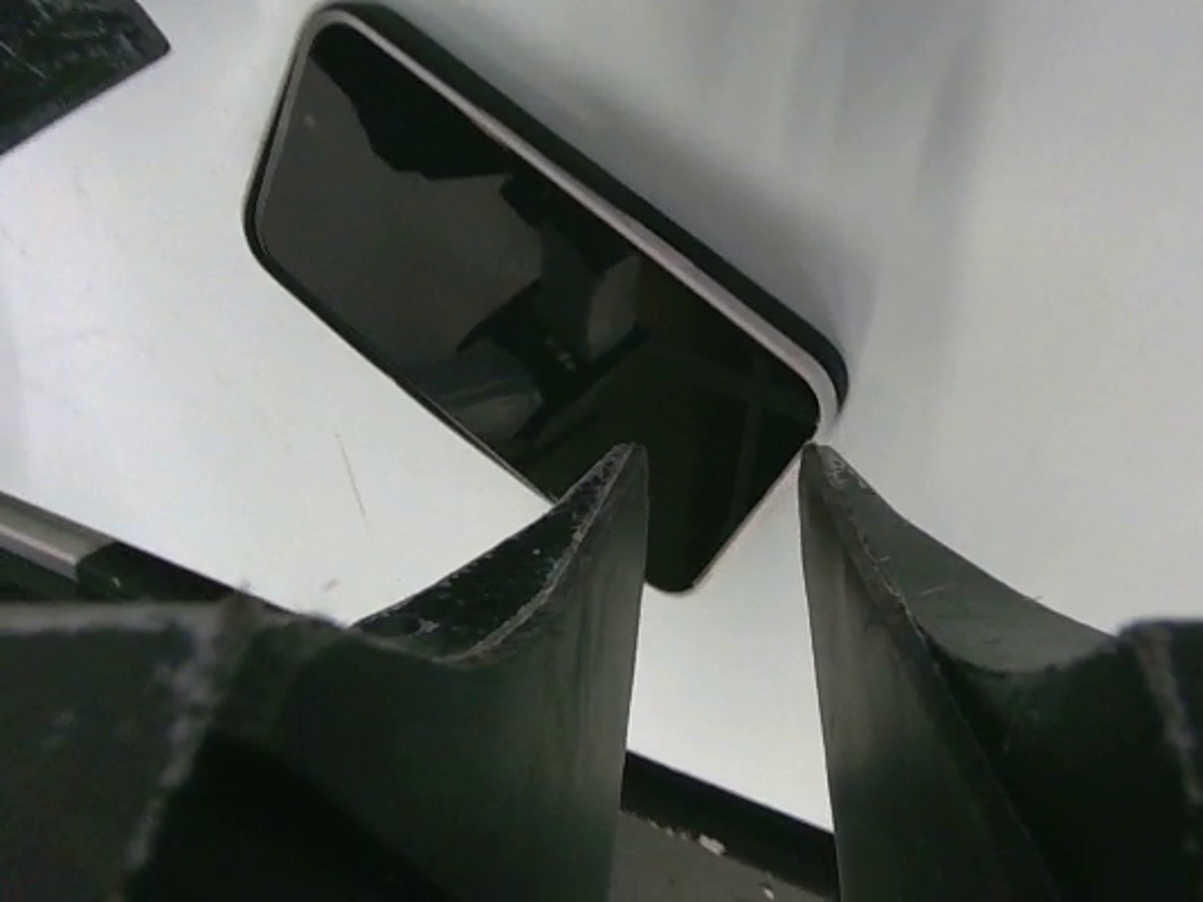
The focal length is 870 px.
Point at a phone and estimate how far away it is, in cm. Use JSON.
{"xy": [527, 295], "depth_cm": 20.5}
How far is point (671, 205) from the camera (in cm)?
19.8
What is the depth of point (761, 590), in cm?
21.9
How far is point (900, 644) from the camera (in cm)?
6.7
